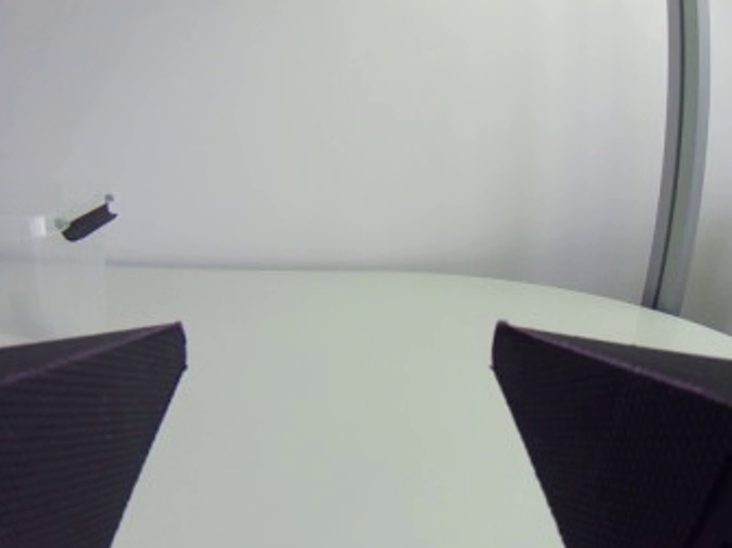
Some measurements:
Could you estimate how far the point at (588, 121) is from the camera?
804 millimetres.
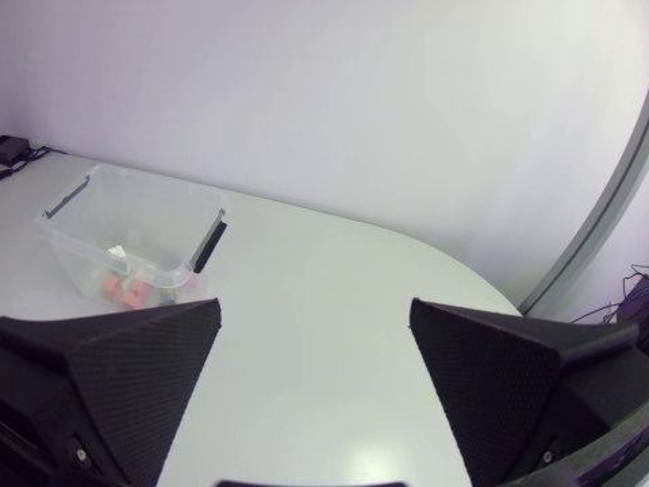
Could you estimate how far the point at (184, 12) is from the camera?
487 millimetres.
